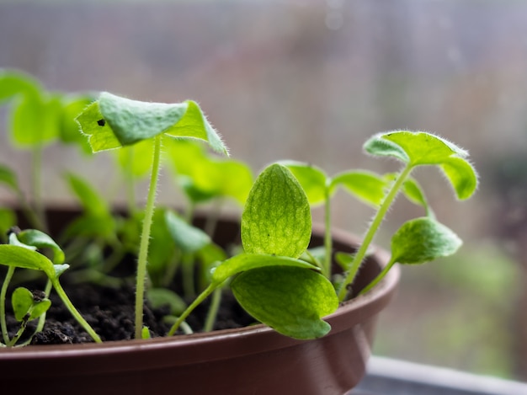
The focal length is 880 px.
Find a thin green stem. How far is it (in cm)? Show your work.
Position in the image: (146, 236)
Edge pixels: (136, 337), (158, 135)
Size in the image = sqrt((158 - 136)**2 + (337 - 135)**2) = 203 px
Real size ~ 7.9 cm
Distance from the camera = focal length * real size / size in the image = 880 * 7.9 / 203 = 34.2 cm
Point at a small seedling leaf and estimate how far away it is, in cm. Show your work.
Position in the image: (287, 300)
Edge pixels: (231, 283), (332, 312)
Size in the image = sqrt((332 - 231)**2 + (312 - 283)**2) = 105 px
Real size ~ 3.8 cm
Distance from the camera = focal length * real size / size in the image = 880 * 3.8 / 105 = 31.8 cm
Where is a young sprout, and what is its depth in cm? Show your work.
Position in the image: (139, 128)
Edge pixels: (141, 337), (144, 103)
Size in the image = sqrt((144 - 141)**2 + (337 - 103)**2) = 234 px
Real size ~ 7.7 cm
Distance from the camera = focal length * real size / size in the image = 880 * 7.7 / 234 = 29.0 cm
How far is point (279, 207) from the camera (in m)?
0.321
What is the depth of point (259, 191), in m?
0.321
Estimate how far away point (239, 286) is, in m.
0.317
